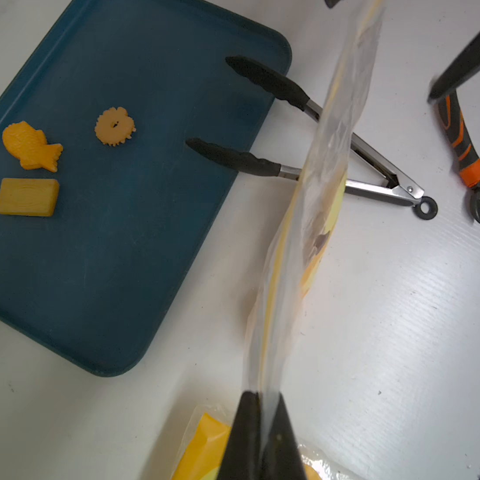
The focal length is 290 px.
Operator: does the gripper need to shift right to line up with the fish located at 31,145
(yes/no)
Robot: no
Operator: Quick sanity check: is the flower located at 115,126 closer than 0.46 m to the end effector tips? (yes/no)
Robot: yes
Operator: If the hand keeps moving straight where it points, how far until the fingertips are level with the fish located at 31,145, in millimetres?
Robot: 246 mm
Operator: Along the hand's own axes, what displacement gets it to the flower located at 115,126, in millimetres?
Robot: left: 156 mm, then up: 49 mm, then forward: 267 mm
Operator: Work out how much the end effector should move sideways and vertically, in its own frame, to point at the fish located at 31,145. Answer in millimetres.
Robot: left: 237 mm, then up: 34 mm
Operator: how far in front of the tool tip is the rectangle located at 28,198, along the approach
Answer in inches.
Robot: 8.5 in
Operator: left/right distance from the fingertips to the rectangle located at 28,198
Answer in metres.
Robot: left: 0.233 m
